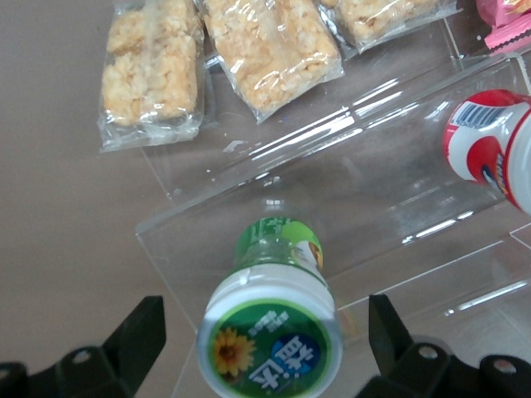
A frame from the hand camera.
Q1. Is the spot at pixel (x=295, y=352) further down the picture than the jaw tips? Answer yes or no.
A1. yes

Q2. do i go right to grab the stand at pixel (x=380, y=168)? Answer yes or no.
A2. yes

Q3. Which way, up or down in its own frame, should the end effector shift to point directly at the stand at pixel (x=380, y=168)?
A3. up

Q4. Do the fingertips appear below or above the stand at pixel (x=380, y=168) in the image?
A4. below

